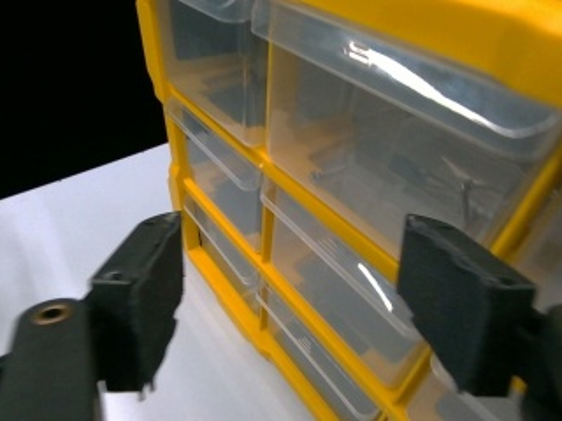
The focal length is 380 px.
**Question:** Depth check: is point (387, 211) in front of point (450, 74) from the camera's point of view? True or false?
**Answer:** False

**Question:** Which of point (424, 127) and point (396, 397) is at the greater distance from the camera?
**Answer:** Point (396, 397)

**Question:** Tell me how far into the scene point (550, 235) sits, measured from the camera.
**Answer:** 11.6 centimeters

**Question:** Guess how far point (406, 285) is from the lens.
**Answer:** 9.6 centimeters

**Question:** What is the depth value of point (439, 90)?
**Answer:** 11.3 centimeters

**Question:** what is distance between point (439, 90) and point (396, 397)
**Answer:** 16.5 centimeters

